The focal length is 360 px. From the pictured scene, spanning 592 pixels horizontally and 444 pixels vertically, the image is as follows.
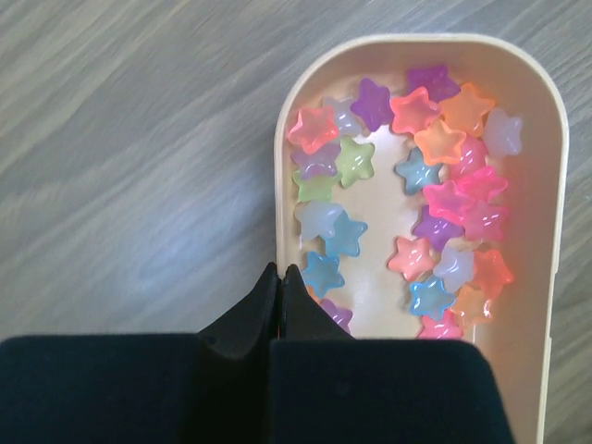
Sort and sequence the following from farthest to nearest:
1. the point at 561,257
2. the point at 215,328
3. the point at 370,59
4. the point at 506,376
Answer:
the point at 561,257
the point at 506,376
the point at 370,59
the point at 215,328

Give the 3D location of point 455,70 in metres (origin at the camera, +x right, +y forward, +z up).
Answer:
(0.065, 0.148, 0.064)

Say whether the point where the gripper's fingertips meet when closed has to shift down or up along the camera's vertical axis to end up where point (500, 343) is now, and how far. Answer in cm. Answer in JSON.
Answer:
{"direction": "down", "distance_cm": 3.6}

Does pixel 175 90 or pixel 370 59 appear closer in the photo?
pixel 370 59

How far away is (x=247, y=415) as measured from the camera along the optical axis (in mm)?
61

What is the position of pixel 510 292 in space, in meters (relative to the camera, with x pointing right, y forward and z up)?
(0.095, 0.161, -0.030)

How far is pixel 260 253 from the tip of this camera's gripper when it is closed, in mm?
36

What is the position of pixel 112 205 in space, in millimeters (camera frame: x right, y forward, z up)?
(-91, 177, 10)

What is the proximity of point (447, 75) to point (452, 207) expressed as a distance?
56 mm

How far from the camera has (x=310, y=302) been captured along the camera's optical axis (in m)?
0.102

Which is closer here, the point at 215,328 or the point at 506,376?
the point at 215,328

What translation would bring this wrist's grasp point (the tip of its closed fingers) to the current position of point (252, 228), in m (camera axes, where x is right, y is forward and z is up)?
(-0.016, 0.032, 0.018)

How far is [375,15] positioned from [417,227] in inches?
4.02

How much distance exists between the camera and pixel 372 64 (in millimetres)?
144

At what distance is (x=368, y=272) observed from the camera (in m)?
0.166

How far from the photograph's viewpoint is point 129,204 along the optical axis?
17.7 cm

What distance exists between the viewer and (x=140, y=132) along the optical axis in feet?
0.568

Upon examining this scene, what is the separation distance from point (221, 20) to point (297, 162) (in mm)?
79

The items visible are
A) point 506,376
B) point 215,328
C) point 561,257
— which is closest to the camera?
point 215,328

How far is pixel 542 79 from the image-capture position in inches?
5.19

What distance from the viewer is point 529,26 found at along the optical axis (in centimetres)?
17.3

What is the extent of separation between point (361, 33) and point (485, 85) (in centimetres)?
6.2

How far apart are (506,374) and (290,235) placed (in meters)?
0.119

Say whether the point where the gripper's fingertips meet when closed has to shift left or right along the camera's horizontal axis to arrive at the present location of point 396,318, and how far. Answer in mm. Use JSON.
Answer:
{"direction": "right", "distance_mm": 52}

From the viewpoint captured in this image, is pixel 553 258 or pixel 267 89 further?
pixel 267 89

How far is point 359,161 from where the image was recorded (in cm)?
15.7

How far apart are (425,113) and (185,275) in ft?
0.446
